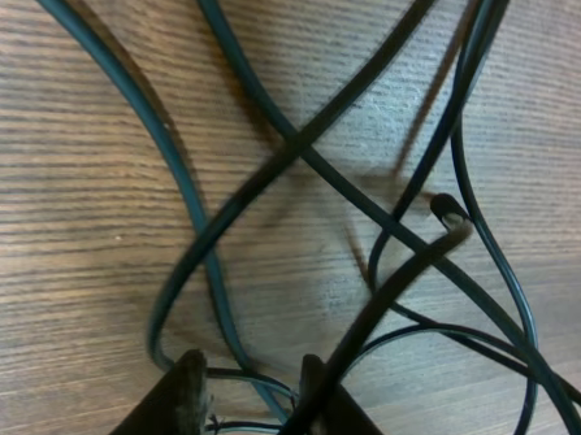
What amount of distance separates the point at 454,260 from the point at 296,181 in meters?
0.088

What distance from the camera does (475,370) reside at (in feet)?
0.753

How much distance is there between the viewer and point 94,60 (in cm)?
9.0

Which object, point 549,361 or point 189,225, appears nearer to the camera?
point 189,225

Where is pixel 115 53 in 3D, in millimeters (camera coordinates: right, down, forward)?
(-39, -36, 91)

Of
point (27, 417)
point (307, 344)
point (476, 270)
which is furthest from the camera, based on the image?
point (476, 270)

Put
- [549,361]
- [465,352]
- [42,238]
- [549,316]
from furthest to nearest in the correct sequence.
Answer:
[549,361] > [549,316] > [465,352] > [42,238]

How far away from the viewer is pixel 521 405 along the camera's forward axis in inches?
10.98

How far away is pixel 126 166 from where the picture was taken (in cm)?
10.3

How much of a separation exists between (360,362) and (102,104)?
0.145m

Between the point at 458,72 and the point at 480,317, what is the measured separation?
124 millimetres

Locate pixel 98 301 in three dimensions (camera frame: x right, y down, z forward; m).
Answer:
(-0.055, 0.024, 0.115)

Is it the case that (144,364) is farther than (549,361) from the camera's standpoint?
No

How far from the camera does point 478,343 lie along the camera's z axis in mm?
215

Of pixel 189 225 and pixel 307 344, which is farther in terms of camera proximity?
pixel 307 344

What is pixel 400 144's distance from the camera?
0.138 meters

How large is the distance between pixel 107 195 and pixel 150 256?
2.2cm

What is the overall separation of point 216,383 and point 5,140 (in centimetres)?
10.6

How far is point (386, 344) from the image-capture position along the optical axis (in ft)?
0.606

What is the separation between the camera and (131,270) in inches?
4.56

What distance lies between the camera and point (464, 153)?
0.152 metres

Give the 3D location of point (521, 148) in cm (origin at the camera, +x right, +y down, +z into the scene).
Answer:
(8.6, -2.6, 16.5)

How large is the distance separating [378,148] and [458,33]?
4.0cm
